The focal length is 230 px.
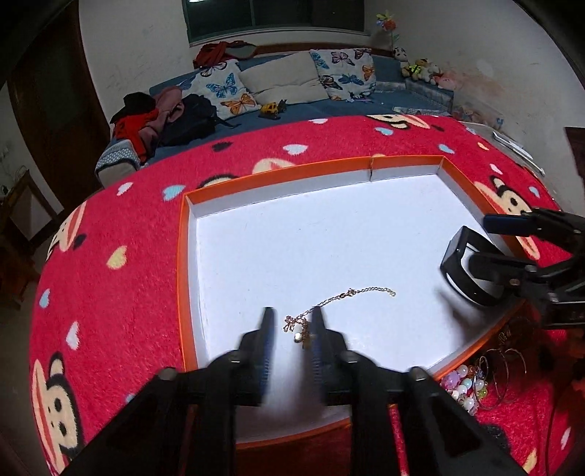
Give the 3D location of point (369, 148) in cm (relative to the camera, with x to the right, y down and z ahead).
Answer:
(10.2, -14.3, 26.8)

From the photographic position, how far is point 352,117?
0.338 metres

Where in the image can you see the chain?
[351,292]

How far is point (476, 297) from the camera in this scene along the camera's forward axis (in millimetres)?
132

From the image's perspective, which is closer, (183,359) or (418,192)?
(183,359)

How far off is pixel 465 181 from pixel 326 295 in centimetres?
21.5

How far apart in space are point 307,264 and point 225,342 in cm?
8.0

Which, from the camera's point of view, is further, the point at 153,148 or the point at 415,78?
the point at 415,78

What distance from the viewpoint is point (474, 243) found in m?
0.164

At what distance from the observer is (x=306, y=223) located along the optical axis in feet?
0.618

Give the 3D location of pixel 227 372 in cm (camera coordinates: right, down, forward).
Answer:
(-2.2, 4.0, 6.6)

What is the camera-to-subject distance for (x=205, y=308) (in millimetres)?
147

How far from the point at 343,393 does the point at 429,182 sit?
256 millimetres

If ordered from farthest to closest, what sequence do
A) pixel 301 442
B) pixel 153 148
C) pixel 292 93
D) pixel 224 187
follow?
pixel 292 93 > pixel 153 148 > pixel 224 187 > pixel 301 442

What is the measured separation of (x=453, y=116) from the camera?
1214 millimetres

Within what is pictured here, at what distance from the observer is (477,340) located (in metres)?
0.114

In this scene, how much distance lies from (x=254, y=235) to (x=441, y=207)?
19.6 cm

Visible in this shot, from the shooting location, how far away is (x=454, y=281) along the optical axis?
14.6 cm
